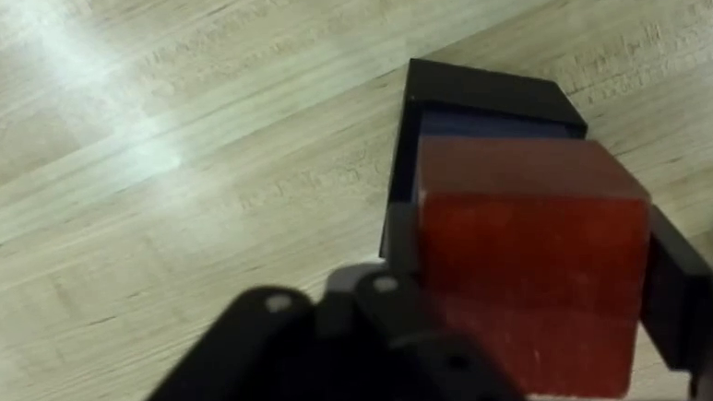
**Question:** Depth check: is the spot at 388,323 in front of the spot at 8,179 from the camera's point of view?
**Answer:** yep

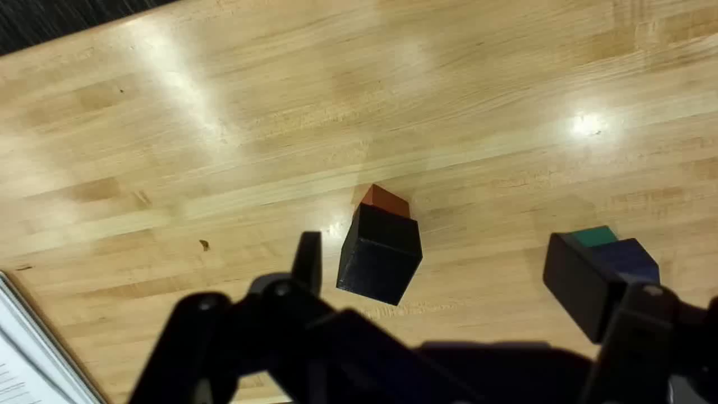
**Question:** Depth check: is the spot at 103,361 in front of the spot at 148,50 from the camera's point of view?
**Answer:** nope

